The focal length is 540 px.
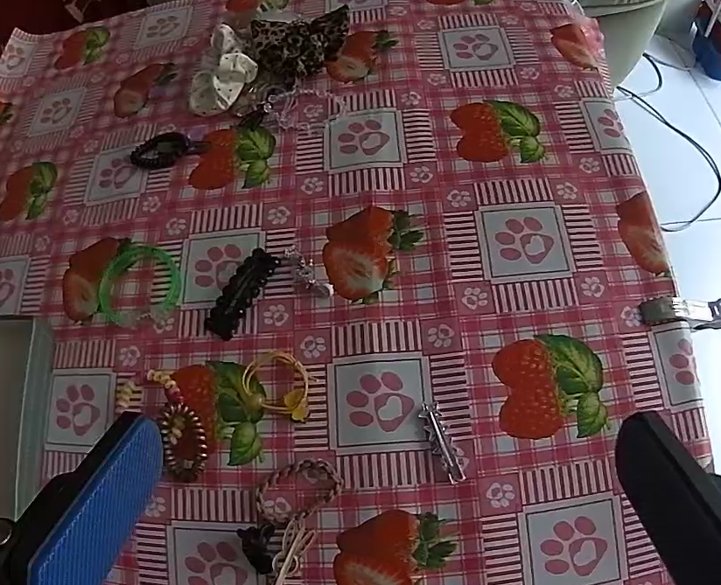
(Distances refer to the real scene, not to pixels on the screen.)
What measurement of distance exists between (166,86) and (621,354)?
534 millimetres

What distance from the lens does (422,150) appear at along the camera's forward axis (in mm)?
471

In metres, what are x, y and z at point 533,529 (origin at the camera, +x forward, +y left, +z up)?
(0.331, -0.116, -0.164)

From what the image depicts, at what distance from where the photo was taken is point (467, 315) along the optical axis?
401 mm

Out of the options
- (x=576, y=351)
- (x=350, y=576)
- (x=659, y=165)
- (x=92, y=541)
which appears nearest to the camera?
(x=92, y=541)

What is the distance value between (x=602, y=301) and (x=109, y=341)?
0.407 m

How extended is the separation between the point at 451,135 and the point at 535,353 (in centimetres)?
21.6

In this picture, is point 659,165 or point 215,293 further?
point 659,165

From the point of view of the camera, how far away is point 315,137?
491mm

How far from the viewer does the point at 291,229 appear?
45.1 cm

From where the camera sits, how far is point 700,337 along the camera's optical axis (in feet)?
3.064

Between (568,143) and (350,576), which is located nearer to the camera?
(350,576)

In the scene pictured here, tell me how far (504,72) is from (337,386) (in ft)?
1.168

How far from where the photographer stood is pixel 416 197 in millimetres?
451

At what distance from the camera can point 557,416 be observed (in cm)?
36.2

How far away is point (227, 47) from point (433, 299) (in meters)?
0.336

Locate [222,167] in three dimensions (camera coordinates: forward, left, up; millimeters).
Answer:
(488, 131, 117)

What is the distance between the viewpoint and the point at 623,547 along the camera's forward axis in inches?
12.40

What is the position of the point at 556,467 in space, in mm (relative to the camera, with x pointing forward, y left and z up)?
(347, -136, -125)

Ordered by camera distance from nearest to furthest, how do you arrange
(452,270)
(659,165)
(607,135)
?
(452,270) → (607,135) → (659,165)

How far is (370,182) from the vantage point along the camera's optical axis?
1.505 feet

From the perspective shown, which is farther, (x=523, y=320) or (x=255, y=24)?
(x=255, y=24)

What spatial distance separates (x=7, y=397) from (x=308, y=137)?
1.227ft
